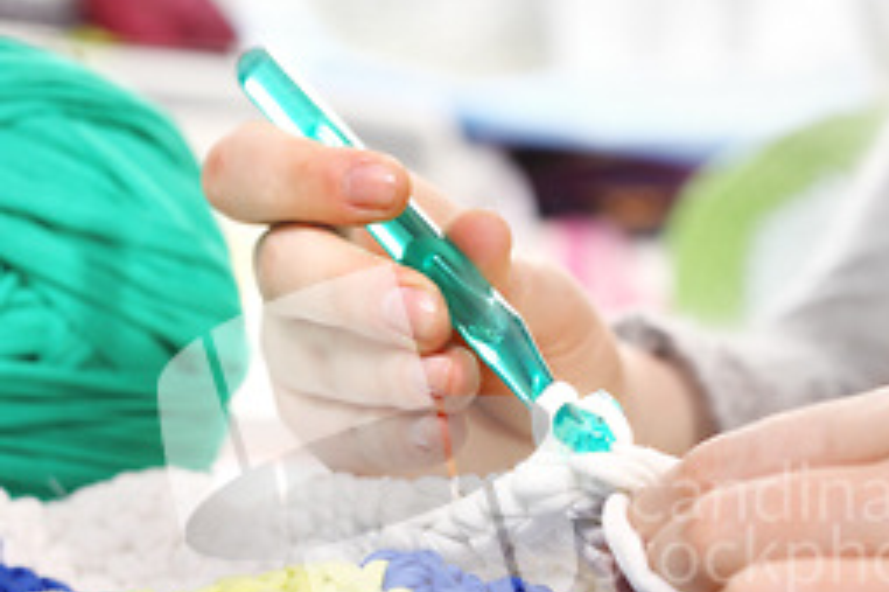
Ignore everything else; how wide is the teal crochet hook near <432, 260>? Answer in centimeters. Roughly is fine.
Answer: 1 cm
Find the depth of the teal crochet hook near <432, 260>.
A. 68 cm B. 109 cm C. 26 cm D. 42 cm
Answer: D.
